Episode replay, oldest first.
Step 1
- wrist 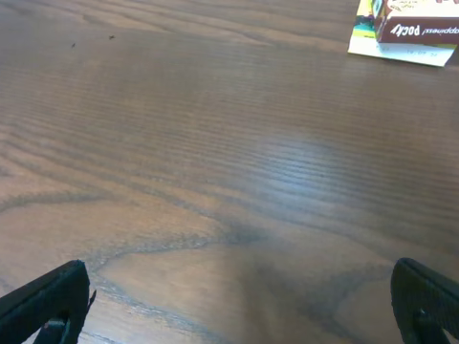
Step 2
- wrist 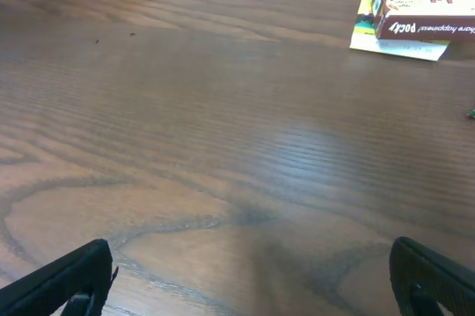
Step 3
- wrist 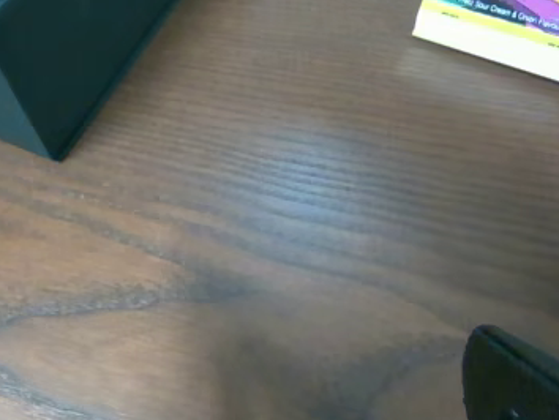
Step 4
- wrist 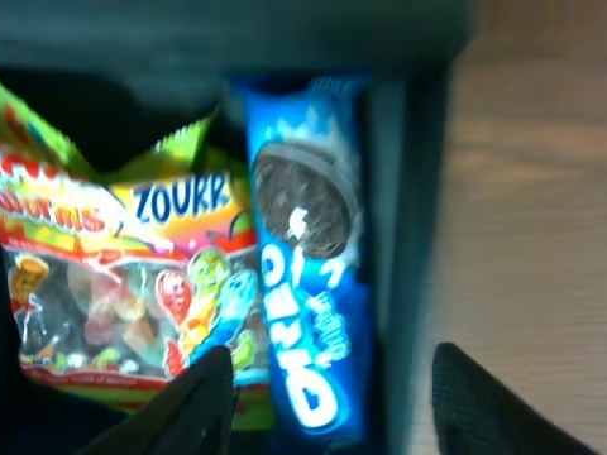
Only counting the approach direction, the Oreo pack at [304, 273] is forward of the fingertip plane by 6.5 cm.
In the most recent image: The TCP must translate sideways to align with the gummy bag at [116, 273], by 8.5 cm to the left.
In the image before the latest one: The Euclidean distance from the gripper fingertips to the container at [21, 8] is 13.6 cm.
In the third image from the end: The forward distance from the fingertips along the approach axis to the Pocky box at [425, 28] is 19.1 cm.
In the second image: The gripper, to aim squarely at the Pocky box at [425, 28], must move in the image up.
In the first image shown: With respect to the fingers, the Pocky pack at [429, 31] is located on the right.
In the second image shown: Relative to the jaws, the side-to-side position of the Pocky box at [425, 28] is 14.9 cm to the right.
